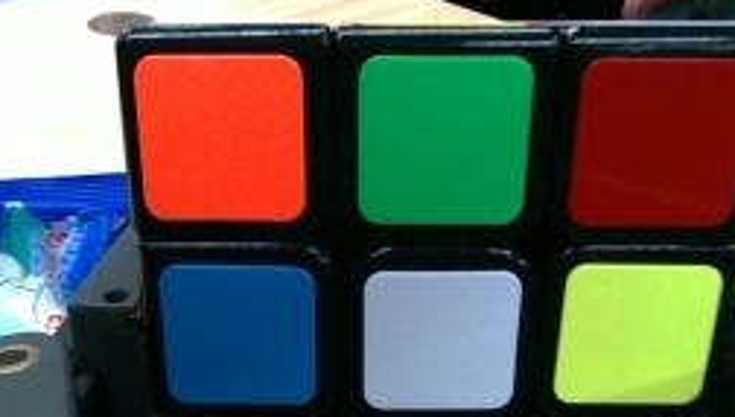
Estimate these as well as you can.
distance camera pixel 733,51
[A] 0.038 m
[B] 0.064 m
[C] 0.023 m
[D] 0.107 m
[B]
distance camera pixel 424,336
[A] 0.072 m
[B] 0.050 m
[A]
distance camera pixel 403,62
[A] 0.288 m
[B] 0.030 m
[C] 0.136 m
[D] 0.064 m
[D]
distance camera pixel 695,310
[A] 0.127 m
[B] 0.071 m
[B]
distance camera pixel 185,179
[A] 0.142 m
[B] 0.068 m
[B]
